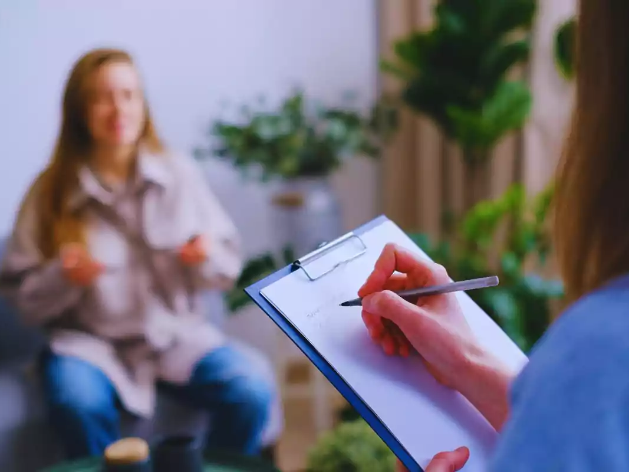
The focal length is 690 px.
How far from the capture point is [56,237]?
5.25 feet

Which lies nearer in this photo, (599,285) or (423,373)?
(599,285)

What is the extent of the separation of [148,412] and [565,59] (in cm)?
128

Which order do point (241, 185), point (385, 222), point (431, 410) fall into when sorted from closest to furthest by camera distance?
point (431, 410)
point (385, 222)
point (241, 185)

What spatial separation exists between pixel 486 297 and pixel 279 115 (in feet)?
2.54

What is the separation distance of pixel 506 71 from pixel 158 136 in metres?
0.96

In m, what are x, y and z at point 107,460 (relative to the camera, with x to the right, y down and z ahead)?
(-0.32, 0.35, 1.06)

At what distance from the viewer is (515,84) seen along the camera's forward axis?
6.20ft

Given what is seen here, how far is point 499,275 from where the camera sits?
187 centimetres

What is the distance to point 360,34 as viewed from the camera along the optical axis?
2.48 metres

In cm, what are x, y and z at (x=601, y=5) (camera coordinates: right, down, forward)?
(17, -14, 41)

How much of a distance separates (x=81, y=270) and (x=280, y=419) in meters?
0.62

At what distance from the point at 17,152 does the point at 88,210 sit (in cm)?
39

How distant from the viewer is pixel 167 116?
2143 mm

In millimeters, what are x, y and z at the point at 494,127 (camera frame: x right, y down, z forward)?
(488, -294, 1876)

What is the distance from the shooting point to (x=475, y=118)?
186 cm

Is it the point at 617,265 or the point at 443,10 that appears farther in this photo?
the point at 443,10

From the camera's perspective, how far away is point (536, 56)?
6.61ft

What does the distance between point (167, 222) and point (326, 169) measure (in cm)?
59

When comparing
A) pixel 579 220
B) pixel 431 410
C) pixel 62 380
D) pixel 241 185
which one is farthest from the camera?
pixel 241 185

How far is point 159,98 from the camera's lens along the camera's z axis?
6.95ft

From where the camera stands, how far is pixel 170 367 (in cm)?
158

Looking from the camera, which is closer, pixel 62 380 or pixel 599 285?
pixel 599 285
